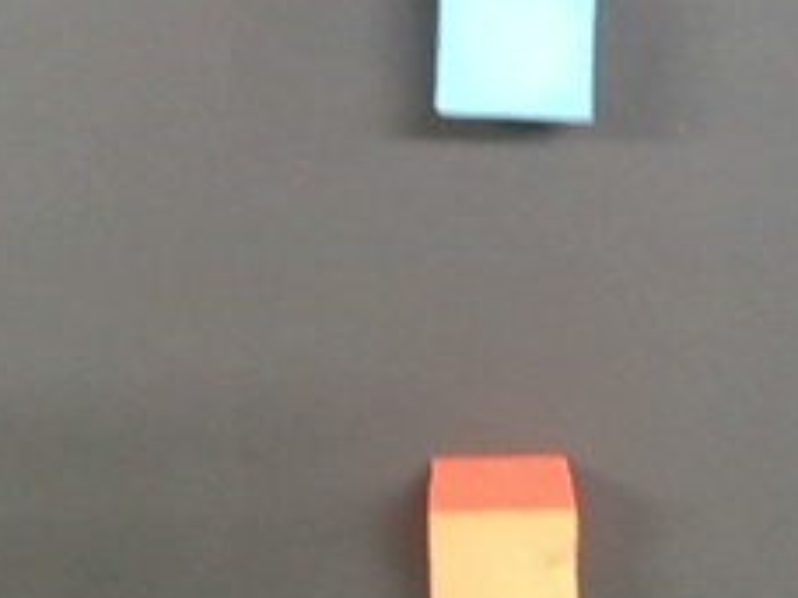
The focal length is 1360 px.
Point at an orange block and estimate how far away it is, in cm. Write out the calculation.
Position in the image: (498, 512)
Opposite edges: (432, 559), (576, 555)
Size in pixels = √((576 − 432)² + (559 − 555)²) = 144 px
Actual size ≈ 5.9 cm
Depth = focal length × actual size ÷ size in pixels = 1360 × 5.9 ÷ 144 = 55.7 cm
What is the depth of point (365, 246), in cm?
59.8
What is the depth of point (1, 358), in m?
0.618
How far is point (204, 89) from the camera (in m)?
0.592
